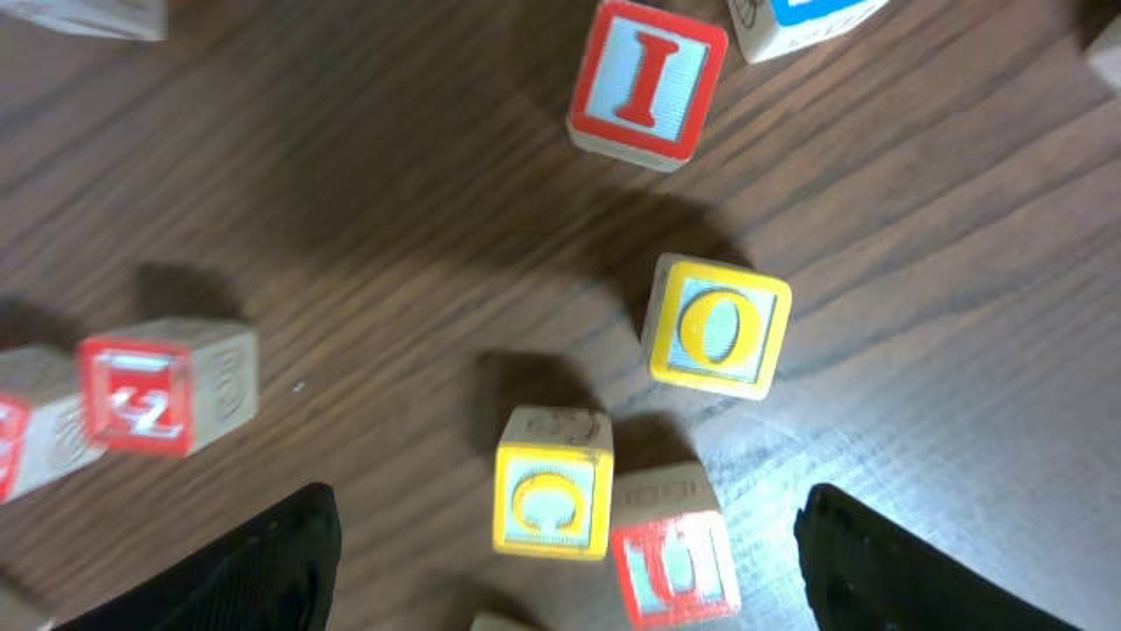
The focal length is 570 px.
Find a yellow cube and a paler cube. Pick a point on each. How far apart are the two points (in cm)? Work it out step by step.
Yellow cube: pixel (719, 312), depth ≈ 13.4 cm
Paler cube: pixel (169, 368), depth ≈ 14.4 cm
Difference in the image plane ≈ 13.8 cm
Depth difference = 14.4 − 13.4 = 1.0 cm
Total distance = √(difference in the image plane² + depth difference²) = √(13.8² + 1.0²) = 13.8 cm
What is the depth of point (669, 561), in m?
0.144
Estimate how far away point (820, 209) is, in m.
0.159
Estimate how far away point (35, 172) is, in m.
0.168
